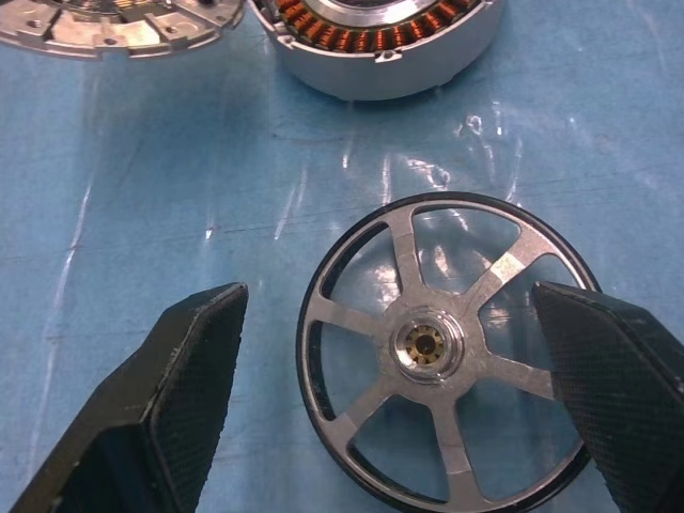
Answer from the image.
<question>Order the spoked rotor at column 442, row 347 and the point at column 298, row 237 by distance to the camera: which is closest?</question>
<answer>Pretty sure it's the spoked rotor at column 442, row 347.</answer>
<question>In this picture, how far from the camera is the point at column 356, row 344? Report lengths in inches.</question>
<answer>Somewhere near 5.4 in.</answer>
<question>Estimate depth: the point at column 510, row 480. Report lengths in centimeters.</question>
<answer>About 11.6 cm from the camera.</answer>
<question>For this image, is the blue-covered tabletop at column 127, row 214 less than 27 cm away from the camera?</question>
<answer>yes</answer>
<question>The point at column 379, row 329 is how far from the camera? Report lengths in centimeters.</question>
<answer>Roughly 10.8 cm from the viewpoint.</answer>
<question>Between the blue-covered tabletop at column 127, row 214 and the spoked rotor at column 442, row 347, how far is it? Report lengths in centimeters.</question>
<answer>Close to 13.6 cm.</answer>
